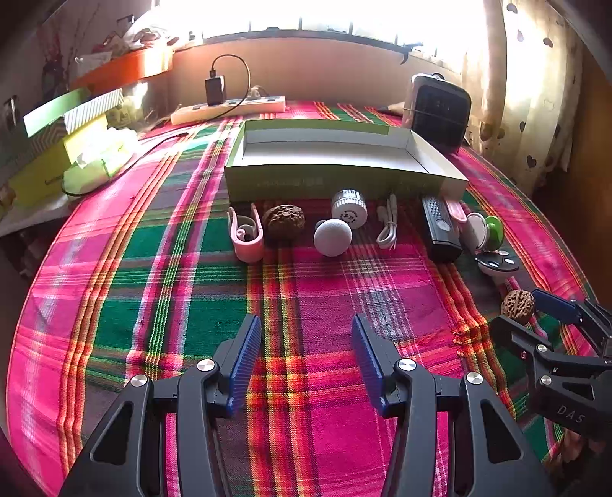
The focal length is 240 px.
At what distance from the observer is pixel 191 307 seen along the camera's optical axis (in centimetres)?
13.0

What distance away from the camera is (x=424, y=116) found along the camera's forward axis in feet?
0.979

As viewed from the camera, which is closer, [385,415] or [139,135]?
[385,415]

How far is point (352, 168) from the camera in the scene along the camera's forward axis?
7.08 inches

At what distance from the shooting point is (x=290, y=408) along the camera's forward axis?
0.097 metres

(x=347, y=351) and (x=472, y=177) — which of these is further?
(x=472, y=177)

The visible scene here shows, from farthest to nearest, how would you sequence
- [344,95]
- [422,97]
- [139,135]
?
[344,95] → [139,135] → [422,97]

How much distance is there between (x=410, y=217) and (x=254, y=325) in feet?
0.546

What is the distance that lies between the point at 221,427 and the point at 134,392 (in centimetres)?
5.2

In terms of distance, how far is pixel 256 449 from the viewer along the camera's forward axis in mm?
81

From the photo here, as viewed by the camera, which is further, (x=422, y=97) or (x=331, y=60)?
(x=331, y=60)

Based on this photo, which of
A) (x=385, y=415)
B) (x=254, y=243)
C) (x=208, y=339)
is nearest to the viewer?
(x=385, y=415)

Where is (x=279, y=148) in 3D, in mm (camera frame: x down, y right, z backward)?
(-142, -33, -275)

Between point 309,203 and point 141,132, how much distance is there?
1.643 feet

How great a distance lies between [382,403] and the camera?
0.206 feet

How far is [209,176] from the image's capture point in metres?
0.229

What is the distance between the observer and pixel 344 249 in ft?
0.508

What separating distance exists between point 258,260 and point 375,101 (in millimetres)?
663

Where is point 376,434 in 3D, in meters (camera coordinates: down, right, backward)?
(0.085, 0.035, -0.088)

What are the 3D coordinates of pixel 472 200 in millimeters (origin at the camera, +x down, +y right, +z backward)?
(-76, 213, -238)

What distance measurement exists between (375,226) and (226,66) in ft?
2.085

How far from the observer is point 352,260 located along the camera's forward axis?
16.1 cm

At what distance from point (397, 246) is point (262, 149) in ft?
0.678
